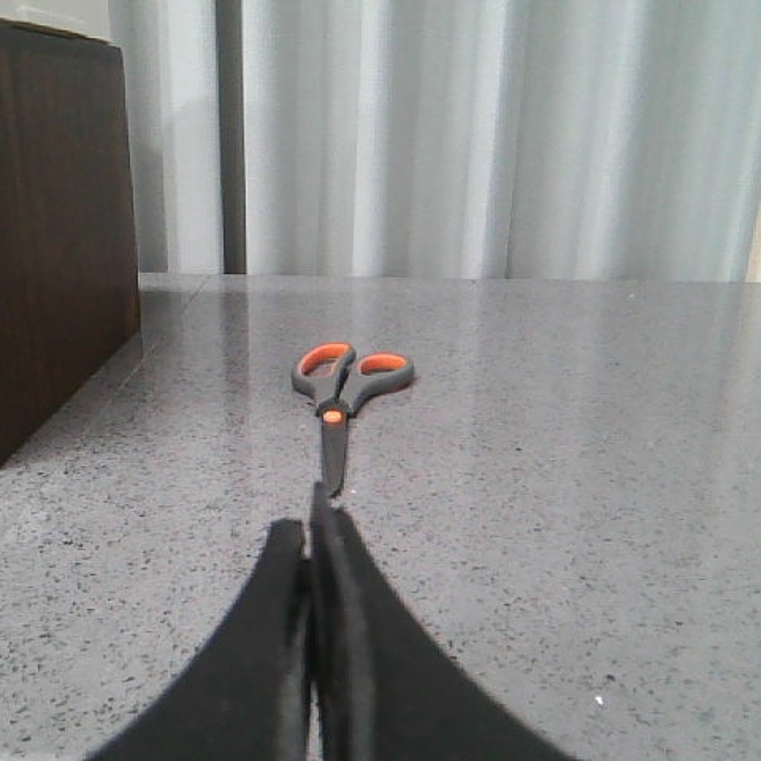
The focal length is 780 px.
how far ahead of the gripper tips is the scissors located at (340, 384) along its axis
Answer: about 35.5 cm
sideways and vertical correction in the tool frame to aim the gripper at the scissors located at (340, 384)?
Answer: 1.9 cm right and 11.4 cm down
